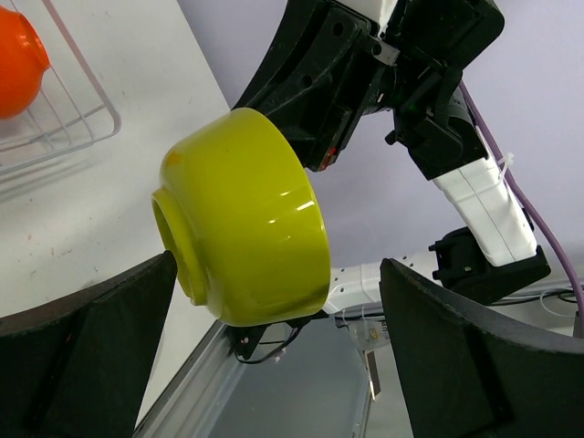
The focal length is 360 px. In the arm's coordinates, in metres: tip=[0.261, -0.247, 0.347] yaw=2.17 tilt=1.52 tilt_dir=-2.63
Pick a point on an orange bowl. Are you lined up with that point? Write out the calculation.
Orange bowl: at (25, 63)
Going straight down, the gripper lands at: (276, 263)
Gap right in the picture ≈ -0.085 m
Gap up in the picture ≈ 0.216 m
Picture right, in the arm's axes = (cos(yaw), sin(yaw)) = (cos(2.17), sin(2.17)) = (-0.564, 0.826)
Picture up, in the arm's axes = (-sin(yaw), cos(yaw)) = (-0.826, -0.564)
Move = gap right × picture right + gap up × picture up = -0.085 × (-0.564, 0.826) + 0.216 × (-0.826, -0.564) = (-0.130, -0.192) m
Goal = tip + move = (0.261, -0.247) + (-0.130, -0.192) = (0.131, -0.439) m
Distance to move = √((-0.130)² + (-0.192)²) = 0.232 m
Lined up (within 0.02 m)? 0.232 ≥ 0.02, so no
